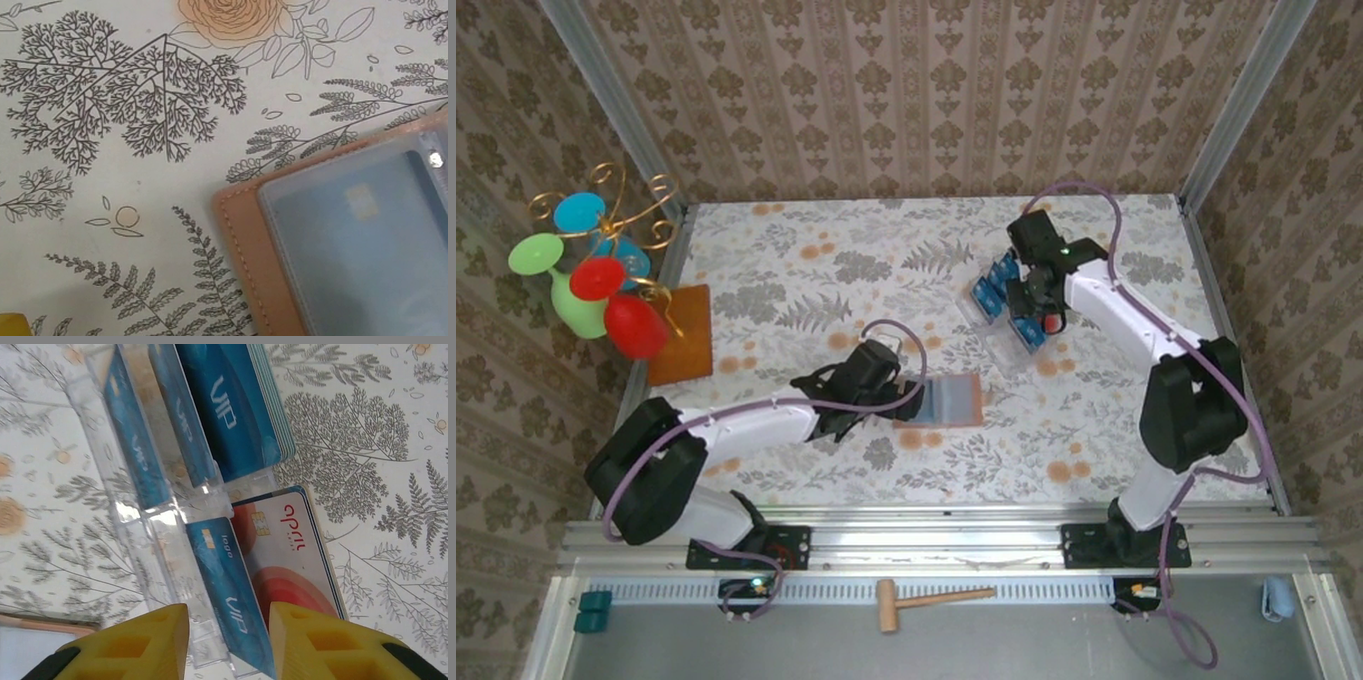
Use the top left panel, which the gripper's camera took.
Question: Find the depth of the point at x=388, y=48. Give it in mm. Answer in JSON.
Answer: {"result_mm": 164}

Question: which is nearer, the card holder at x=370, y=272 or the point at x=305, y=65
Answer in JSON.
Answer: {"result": "card holder at x=370, y=272"}

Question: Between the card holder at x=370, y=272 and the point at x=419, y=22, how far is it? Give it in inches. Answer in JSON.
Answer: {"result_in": 3.9}

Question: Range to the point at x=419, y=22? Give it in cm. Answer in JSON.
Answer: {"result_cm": 16.7}

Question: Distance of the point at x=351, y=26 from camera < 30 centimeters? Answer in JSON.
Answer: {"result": true}

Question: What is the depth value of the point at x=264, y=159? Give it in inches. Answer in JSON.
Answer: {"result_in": 6.0}

